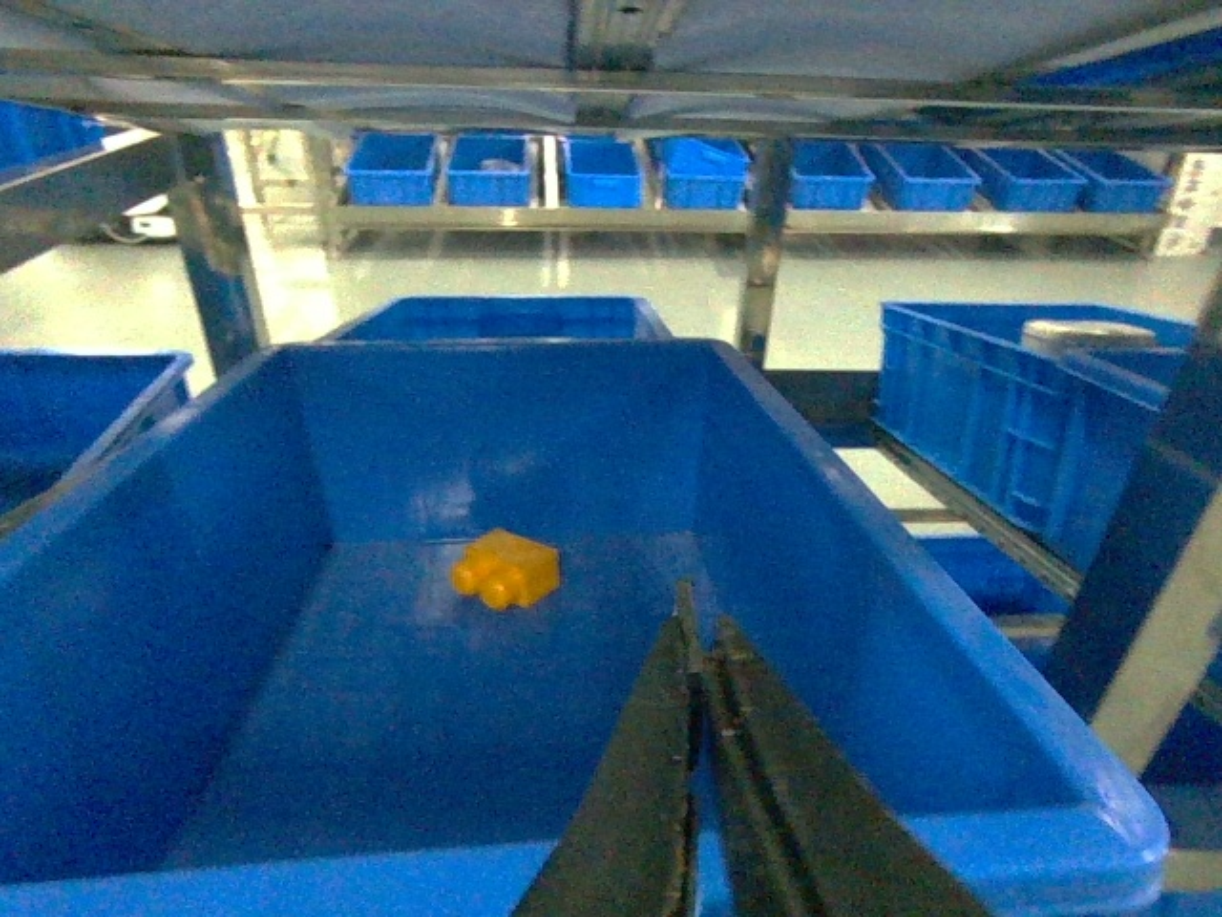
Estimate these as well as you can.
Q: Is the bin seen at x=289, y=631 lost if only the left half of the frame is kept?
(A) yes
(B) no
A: (B)
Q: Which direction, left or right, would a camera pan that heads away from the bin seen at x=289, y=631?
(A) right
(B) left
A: (A)
